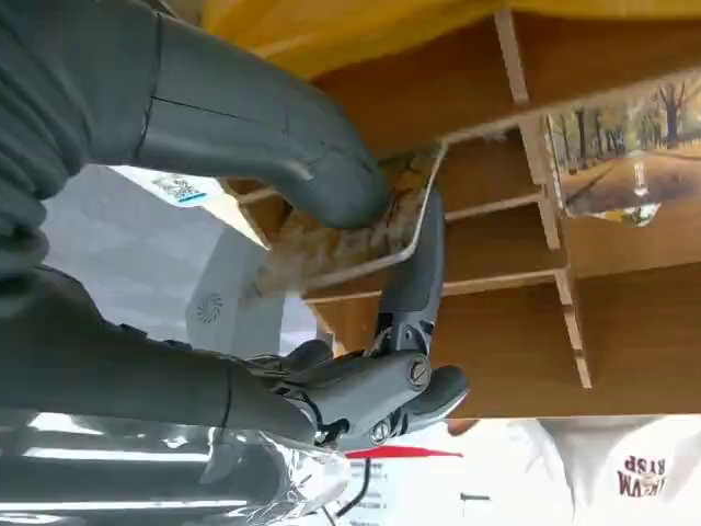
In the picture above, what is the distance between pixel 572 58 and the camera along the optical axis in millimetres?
124

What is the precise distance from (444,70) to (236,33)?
2.72 inches

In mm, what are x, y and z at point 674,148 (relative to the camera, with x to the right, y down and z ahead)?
(112, -40, 159)

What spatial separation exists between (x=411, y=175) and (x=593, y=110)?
75 mm

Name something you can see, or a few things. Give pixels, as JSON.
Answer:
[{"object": "glossy rectangular card", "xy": [343, 235]}]

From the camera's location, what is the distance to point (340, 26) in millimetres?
138

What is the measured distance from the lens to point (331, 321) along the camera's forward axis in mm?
208

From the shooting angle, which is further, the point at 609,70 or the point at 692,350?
the point at 692,350

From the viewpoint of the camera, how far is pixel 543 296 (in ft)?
0.72

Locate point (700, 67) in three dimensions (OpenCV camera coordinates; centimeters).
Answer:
(8.2, -4.6, 10.7)

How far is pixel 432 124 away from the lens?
0.14m

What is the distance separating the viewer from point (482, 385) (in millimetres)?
218

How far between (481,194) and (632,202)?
7.3cm

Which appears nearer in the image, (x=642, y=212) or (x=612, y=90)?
(x=612, y=90)

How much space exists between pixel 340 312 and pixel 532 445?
64.5 cm

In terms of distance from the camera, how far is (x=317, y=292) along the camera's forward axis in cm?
19.4

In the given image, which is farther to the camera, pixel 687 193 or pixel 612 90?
pixel 687 193

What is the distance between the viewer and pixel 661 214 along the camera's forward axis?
0.18 m
